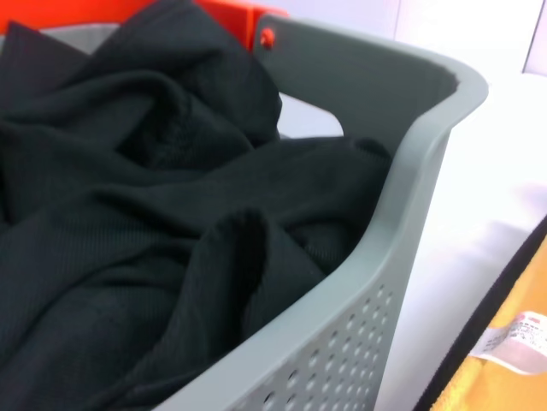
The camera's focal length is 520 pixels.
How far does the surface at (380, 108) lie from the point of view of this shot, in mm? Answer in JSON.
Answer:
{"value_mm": 225}
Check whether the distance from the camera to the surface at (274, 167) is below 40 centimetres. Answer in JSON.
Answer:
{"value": true}
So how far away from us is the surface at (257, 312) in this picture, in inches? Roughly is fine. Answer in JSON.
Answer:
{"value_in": 5}
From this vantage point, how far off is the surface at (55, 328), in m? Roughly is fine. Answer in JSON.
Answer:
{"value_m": 0.14}
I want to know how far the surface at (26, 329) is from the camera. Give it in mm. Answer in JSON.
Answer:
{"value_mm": 144}
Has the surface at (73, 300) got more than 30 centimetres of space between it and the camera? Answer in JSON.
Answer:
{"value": false}
